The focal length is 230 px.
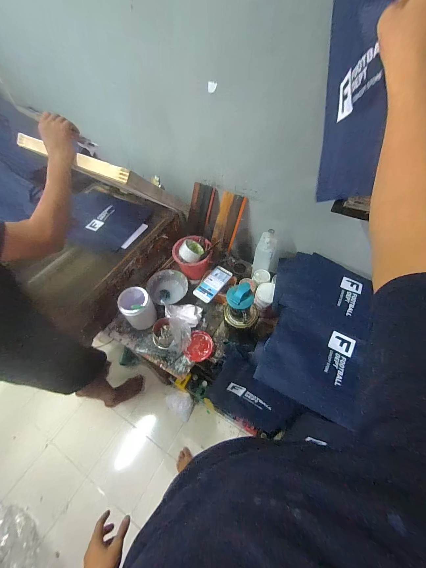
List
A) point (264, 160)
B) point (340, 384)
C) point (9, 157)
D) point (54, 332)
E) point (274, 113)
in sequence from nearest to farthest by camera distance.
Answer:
1. point (340, 384)
2. point (274, 113)
3. point (264, 160)
4. point (54, 332)
5. point (9, 157)

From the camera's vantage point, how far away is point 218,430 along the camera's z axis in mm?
1292

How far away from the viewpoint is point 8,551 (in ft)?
3.321

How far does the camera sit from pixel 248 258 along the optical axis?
1.039m

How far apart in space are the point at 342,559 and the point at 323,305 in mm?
528

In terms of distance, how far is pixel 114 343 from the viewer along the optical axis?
1602 mm

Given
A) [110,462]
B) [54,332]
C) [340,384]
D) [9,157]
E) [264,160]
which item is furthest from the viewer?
[110,462]

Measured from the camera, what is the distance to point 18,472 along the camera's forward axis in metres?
1.231

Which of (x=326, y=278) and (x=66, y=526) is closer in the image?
(x=326, y=278)

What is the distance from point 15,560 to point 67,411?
1.964 ft

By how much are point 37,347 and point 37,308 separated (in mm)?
171

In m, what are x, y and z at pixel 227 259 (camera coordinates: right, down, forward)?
(0.066, -0.110, 1.005)

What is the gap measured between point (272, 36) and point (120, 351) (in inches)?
62.88

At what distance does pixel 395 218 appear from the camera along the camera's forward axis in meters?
0.252

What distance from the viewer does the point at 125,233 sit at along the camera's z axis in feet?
3.371

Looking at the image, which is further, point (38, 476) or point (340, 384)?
point (38, 476)

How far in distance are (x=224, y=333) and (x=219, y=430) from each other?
2.658 feet

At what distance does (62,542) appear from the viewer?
109.2 cm

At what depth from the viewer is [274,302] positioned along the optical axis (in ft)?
2.502

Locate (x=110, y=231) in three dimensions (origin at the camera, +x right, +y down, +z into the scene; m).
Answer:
(-0.437, -0.224, 0.969)

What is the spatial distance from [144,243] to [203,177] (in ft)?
1.140

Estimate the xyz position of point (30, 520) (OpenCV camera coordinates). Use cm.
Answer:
(-87.8, 113.7, 109.0)
